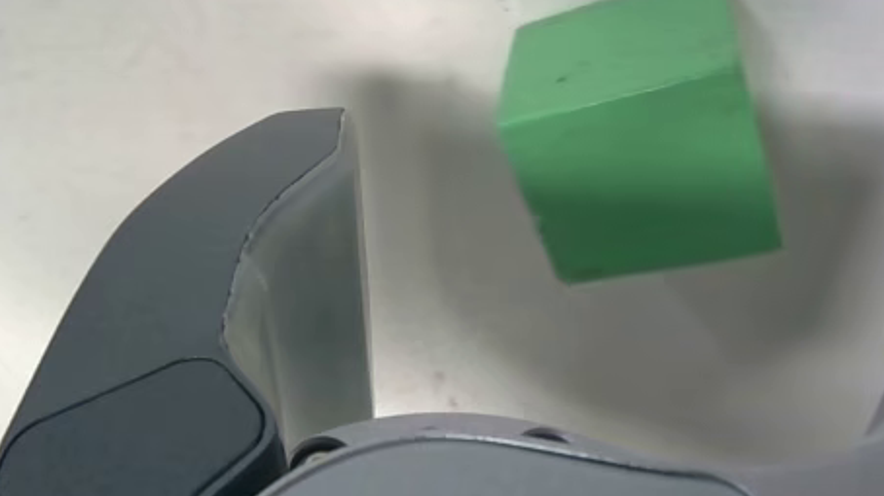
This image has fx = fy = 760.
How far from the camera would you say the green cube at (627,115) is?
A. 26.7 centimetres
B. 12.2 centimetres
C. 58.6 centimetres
B. 12.2 centimetres
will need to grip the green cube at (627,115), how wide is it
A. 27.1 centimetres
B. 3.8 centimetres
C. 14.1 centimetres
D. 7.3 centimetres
B. 3.8 centimetres
